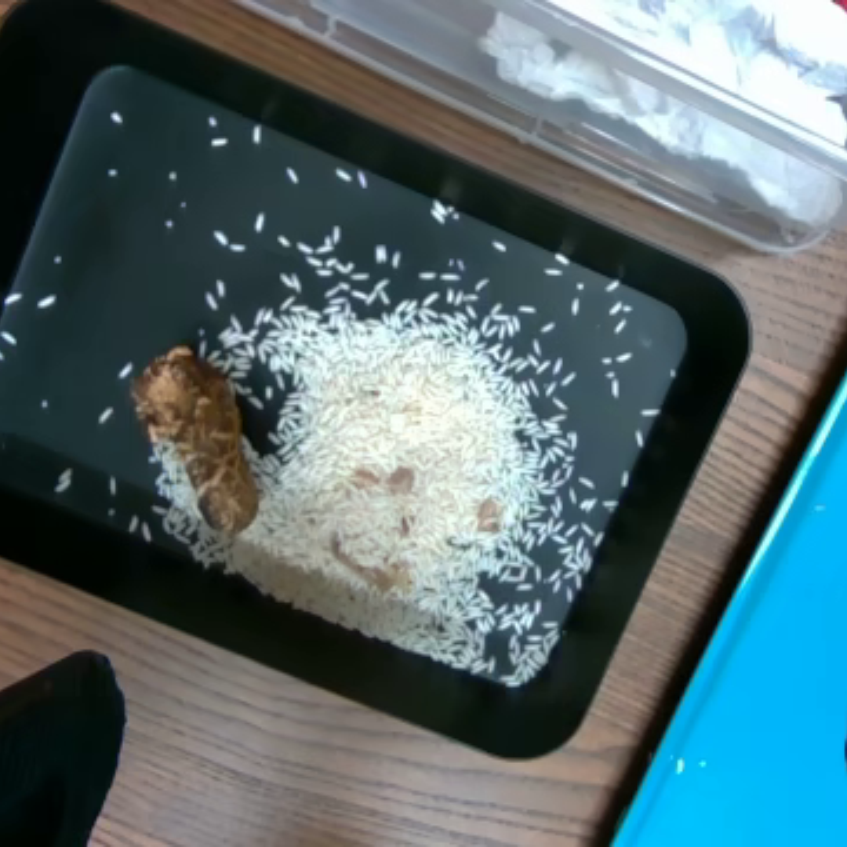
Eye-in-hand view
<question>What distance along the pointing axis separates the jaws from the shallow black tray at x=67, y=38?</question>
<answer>221 mm from the fingertips.</answer>
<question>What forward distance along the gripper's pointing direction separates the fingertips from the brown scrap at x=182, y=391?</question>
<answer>About 177 mm along the axis.</answer>
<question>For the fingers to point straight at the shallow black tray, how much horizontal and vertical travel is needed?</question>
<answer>145 mm to the left and 77 mm up.</answer>
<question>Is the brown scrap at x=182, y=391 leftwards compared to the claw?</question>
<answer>Yes</answer>
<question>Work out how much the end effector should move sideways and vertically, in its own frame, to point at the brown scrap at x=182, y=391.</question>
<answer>Move the gripper 108 mm to the left and 36 mm down.</answer>
